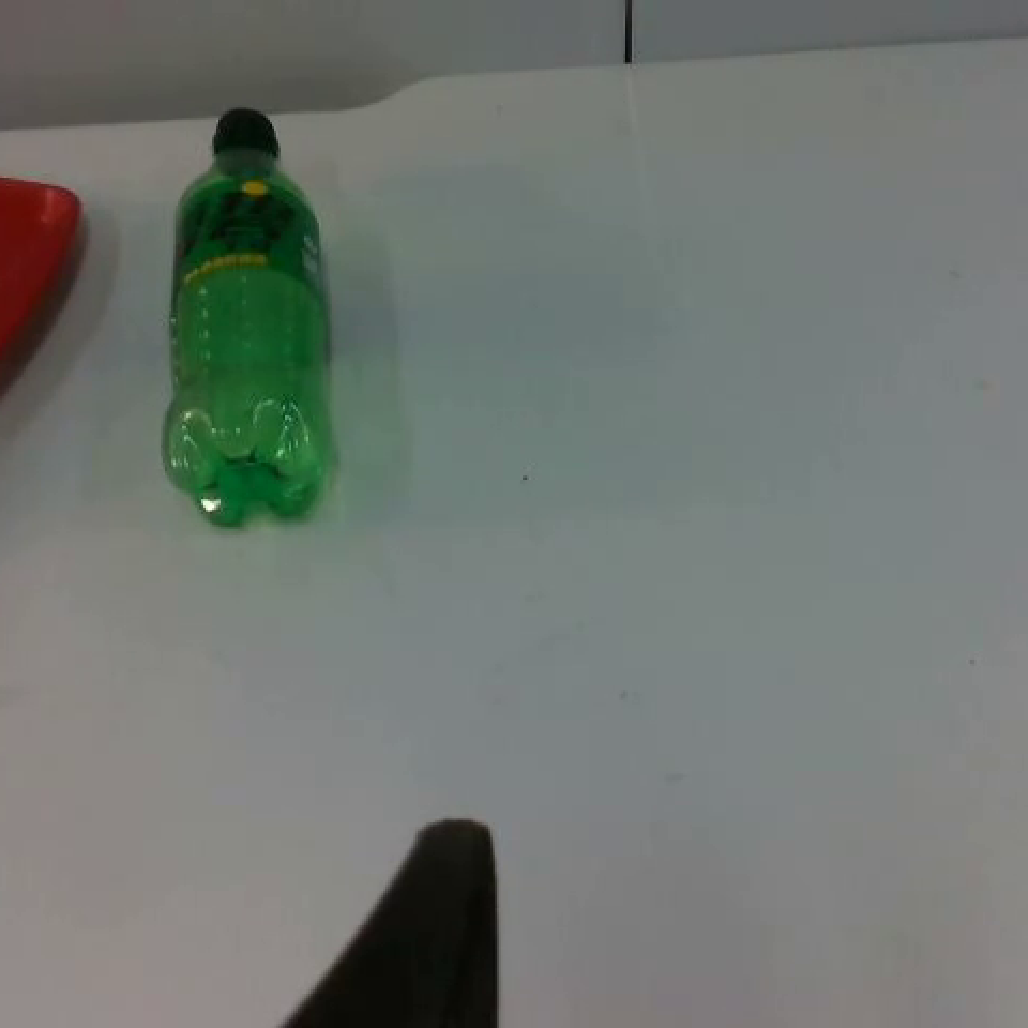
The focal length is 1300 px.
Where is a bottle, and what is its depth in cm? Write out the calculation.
Pixel: (247, 429)
Edges: (172, 316), (326, 316)
Size in pixels = 326 - 172 = 154 px
Real size ≈ 6.1 cm
Depth = focal length * real size / size in pixels = 1300 * 6.1 / 154 = 51.5 cm
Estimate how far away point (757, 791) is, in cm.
43.1
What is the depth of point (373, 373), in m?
0.573
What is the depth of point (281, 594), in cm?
49.4
